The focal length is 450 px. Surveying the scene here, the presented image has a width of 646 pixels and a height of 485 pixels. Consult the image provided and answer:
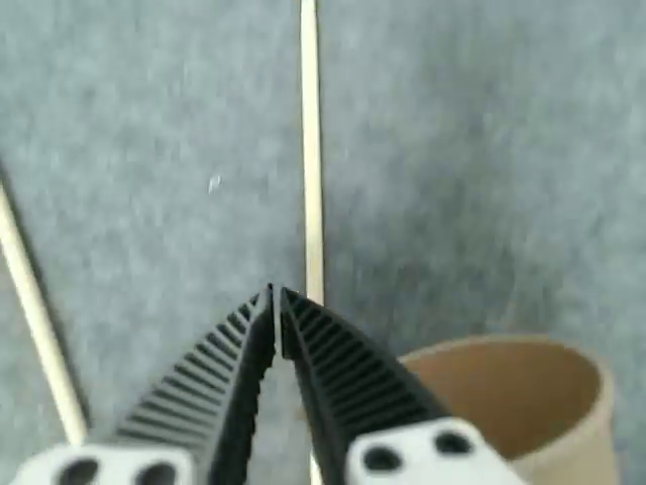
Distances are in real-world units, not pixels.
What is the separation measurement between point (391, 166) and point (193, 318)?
3.77 inches

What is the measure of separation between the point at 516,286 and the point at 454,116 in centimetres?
7.2

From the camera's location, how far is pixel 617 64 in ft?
0.634

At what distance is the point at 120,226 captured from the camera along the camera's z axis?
0.560 feet

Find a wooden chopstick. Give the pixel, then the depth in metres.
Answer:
(311, 152), 0.179 metres

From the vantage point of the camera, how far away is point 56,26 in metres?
0.181

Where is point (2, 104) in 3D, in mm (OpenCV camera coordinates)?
(-123, -54, 175)

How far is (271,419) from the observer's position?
16.4cm

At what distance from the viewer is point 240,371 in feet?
0.318

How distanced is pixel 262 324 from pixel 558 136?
0.481ft

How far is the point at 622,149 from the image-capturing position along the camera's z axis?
0.614 ft

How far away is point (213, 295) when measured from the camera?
0.169 meters

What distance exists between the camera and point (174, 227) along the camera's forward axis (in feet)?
0.563

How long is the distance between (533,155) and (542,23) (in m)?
0.060

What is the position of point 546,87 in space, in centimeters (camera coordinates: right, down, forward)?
(9.3, -6.5, 19.0)
